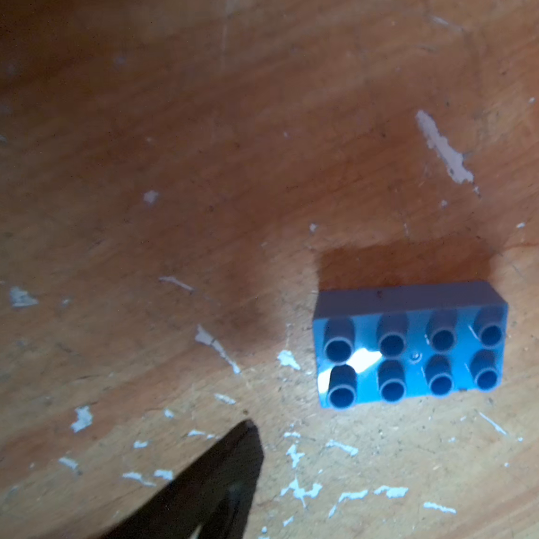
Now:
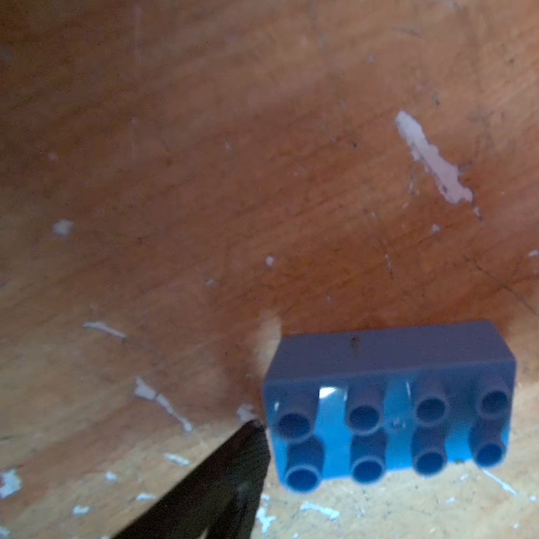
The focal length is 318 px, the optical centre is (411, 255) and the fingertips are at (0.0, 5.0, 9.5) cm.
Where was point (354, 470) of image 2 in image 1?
[382, 391]
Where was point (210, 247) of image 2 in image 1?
[267, 215]
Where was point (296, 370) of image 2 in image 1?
[337, 311]
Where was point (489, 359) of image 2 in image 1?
[487, 303]
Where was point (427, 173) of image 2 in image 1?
[439, 158]
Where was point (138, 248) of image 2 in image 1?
[209, 215]
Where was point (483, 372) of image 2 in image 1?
[482, 311]
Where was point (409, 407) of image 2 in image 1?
[425, 341]
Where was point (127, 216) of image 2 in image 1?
[202, 188]
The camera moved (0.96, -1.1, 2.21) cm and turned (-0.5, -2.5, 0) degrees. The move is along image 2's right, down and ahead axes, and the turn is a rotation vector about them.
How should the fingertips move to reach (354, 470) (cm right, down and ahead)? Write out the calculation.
Match in image 1: (382, 391)
Lens distortion: small
With the camera's turn undone = (382, 391) rotated by (0.5, 2.5, 0) degrees = (396, 387)
Shift in y = 387 − 470 = -83 px
Pixels from centre = 387 − 255 = 132 px
Depth = (focal length × move down − pixels from centre × move ahead) ÷ shift = (318 × (-1.1) − 132 × 2.21) ÷ (-83) = (-349.8 − 291.72) ÷ (-83) = -641.52 ÷ (-83) = 7.7 cm
Right of the camera ≈ -1.4 cm
Down from the camera ≈ 4.9 cm
Offset = (right, down, depth) − fingertips = (-1.4, 4.9, 7.7) − (0.0, 5.0, 9.5) = (-1.4, -0.1, -1.8) cm
Would the fingertips close on that exact spot? yes
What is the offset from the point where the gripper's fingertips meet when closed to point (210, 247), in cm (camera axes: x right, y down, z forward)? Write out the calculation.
Match in image 1: (267, 215)
Lens distortion: small
With the camera's turn undone = (267, 215) rotated by (0.5, 2.5, 0) degrees = (283, 213)
Shift in x = 283 − 210 = 73 px
Pixels from centre = 283 − 411 = -128 px
Depth = (focal length × move right − pixels from centre × move ahead) ÷ shift = (318 × 0.96 − (-128) × 2.21) ÷ 73 = (305.28 − (-282.88)) ÷ 73 = 588.16 ÷ 73 = 8.1 cm
Right of the camera = (x − centre x) × depth ÷ focal length = (210 − 411) × 8.1 ÷ 318 = -5.1 cm
Down from the camera = (y − centre y) × depth ÷ focal length = (247 − 255) × 8.1 ÷ 318 = -0.2 cm
Offset = (right, down, depth) − fingertips = (-5.1, -0.2, 8.1) − (0.0, 5.0, 9.5) = (-5.1, -5.2, -1.4) cm
Would the fingertips close on that exact spot? no
